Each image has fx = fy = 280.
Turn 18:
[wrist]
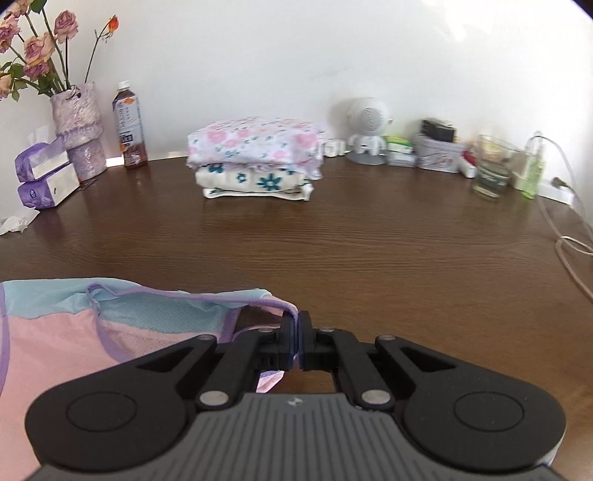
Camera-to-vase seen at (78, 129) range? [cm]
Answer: 44.4
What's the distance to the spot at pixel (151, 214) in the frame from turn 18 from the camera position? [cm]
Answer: 36.8
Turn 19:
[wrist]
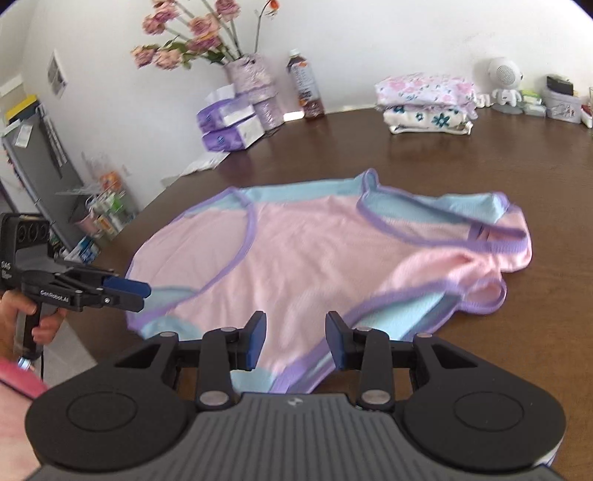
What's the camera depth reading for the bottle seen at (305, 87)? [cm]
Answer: 65.8
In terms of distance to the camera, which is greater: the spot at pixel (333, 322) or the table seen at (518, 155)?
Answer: table seen at (518, 155)
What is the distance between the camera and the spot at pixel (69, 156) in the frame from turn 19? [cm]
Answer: 198.7
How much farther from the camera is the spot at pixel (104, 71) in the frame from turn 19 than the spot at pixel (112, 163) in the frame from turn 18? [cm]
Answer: 41.1
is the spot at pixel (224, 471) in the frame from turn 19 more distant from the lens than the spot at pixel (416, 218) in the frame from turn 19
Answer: Nope.
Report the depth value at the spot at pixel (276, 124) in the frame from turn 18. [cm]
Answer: 36.6
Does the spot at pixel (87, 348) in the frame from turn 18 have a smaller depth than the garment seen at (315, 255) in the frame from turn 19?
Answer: Yep.
